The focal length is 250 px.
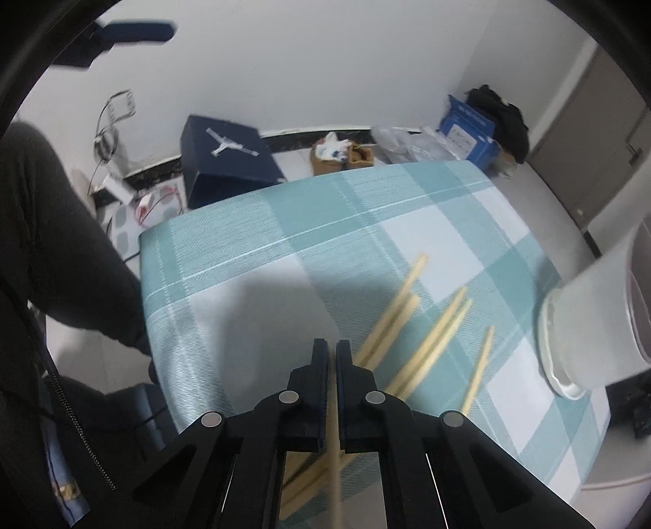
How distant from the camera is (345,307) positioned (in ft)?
0.470

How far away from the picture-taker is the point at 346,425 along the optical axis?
66mm

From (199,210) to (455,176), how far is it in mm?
253

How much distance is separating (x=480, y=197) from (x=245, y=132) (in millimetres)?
694

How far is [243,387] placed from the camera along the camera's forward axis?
112 mm

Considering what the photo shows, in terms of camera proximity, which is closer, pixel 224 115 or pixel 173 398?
pixel 173 398

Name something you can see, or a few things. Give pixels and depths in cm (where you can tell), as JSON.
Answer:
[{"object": "dark sleeve", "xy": [61, 244]}, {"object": "single chopstick", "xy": [335, 460], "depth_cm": 9.8}, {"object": "holder", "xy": [590, 326]}]

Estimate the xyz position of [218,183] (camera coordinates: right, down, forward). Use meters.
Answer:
(-0.240, -0.207, 0.459)

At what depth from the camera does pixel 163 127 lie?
0.522 m

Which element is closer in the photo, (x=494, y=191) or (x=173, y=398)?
(x=173, y=398)

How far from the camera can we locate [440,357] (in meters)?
0.141

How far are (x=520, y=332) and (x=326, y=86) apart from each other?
0.886m

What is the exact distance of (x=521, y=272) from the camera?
0.629ft

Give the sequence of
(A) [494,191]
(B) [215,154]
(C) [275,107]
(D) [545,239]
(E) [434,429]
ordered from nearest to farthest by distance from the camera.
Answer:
1. (E) [434,429]
2. (A) [494,191]
3. (B) [215,154]
4. (C) [275,107]
5. (D) [545,239]

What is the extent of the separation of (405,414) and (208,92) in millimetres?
838

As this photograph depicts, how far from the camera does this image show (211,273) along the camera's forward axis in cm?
13.5

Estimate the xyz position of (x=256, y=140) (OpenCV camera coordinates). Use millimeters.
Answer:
(-232, -428, 644)

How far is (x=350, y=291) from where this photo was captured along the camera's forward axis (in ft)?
0.487
